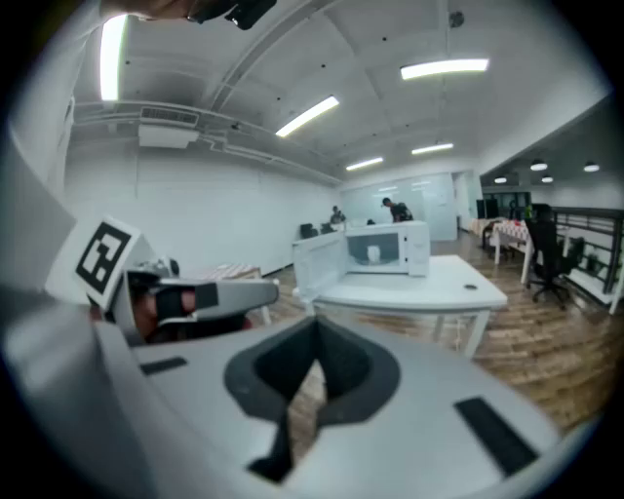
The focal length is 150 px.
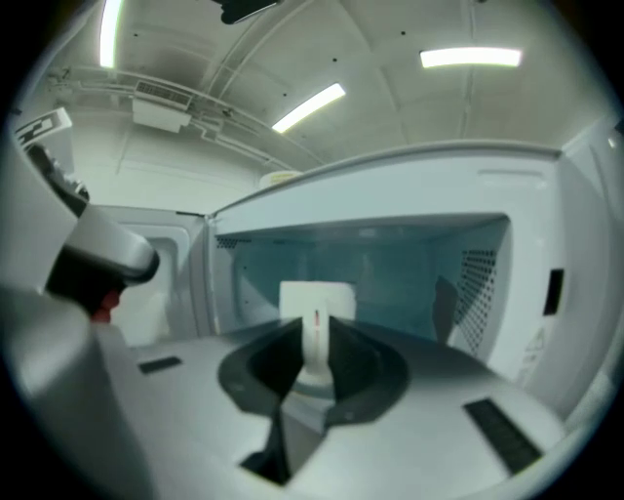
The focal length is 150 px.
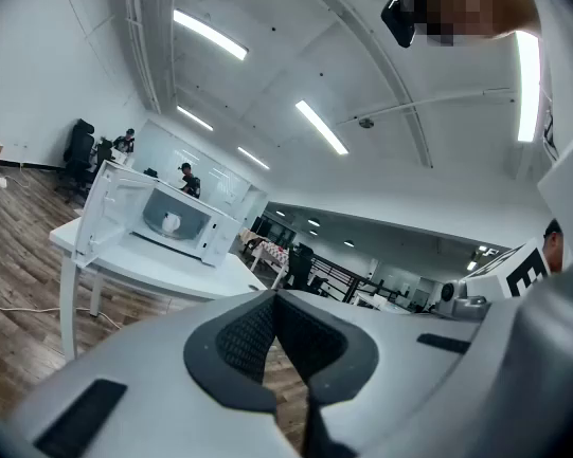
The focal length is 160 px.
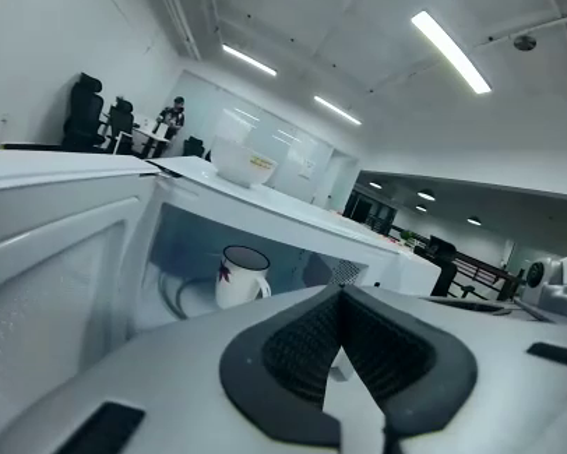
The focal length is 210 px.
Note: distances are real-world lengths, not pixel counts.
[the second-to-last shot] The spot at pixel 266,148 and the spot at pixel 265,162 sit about 2.0 feet from each other.
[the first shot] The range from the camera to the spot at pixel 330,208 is 19.2 feet.
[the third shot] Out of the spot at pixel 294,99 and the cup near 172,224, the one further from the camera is the spot at pixel 294,99.
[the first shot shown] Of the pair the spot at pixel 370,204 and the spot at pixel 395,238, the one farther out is the spot at pixel 370,204.
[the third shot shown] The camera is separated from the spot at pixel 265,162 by 17.3 feet.
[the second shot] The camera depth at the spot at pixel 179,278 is 0.5 feet.
